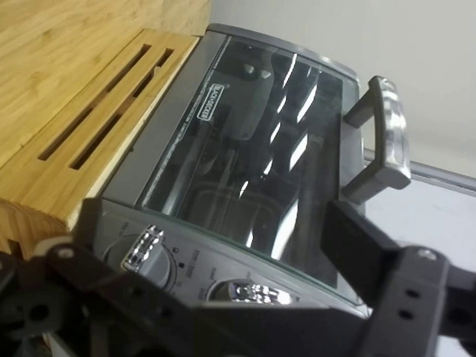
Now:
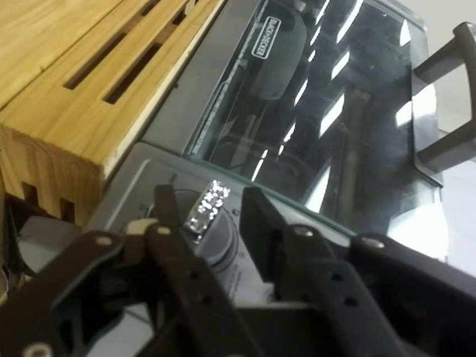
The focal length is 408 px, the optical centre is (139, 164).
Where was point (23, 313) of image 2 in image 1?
on the gripper
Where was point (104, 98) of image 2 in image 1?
[71, 164]
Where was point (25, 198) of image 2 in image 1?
[12, 252]
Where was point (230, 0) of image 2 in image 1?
[182, 73]
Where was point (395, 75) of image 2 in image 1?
[325, 123]
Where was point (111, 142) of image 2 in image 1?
[75, 200]
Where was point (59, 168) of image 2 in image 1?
[34, 225]
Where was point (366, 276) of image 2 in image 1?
on the gripper
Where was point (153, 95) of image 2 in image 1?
[112, 160]
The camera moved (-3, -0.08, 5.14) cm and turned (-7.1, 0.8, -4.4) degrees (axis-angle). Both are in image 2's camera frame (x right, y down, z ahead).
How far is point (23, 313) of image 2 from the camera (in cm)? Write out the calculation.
Same point in image 1: it moves with the camera, so can't triangulate
Depth by eye ≈ 9.0 cm
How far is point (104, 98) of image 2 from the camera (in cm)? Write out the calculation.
Same point in image 1: (71, 164)
Lens distortion: small
Corrected for the turn = (71, 164) rotated by (7.1, -0.8, 4.4) degrees = (67, 108)
Disparity in x = 67 - 104 = -37 px
Pixels from centre = 67 - 139 = -72 px
Depth = (focal length · move right - pixels from centre · move ahead) / disparity = (408 · (-3) - (-72) · 5.14) / (-37) = (-1224 - (-370.08)) / (-37) = -853.92 / (-37) = 23.1 cm
